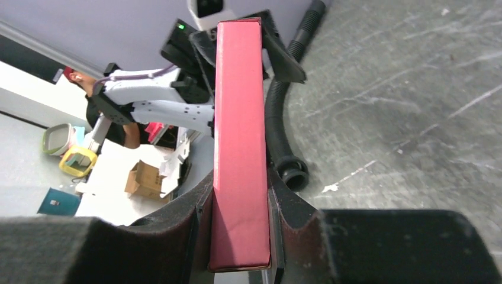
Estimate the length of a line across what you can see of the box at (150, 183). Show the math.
Physical size ≈ 32.6 cm
Opposite edges: (147, 197), (155, 167)
Size in the image = √((155 − 147)² + (197 − 167)²) = 31 px
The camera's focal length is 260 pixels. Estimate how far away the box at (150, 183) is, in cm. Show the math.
Depth = focal length × physical size ÷ size in the image = 260 × 32.6 ÷ 31 = 273.4 cm
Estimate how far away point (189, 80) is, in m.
0.460
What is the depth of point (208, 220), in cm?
9.6
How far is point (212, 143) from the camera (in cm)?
92.7
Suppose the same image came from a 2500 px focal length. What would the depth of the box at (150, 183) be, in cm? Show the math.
Depth = focal length × physical size ÷ size in the image = 2500 × 32.6 ÷ 31 = 2629.0 cm
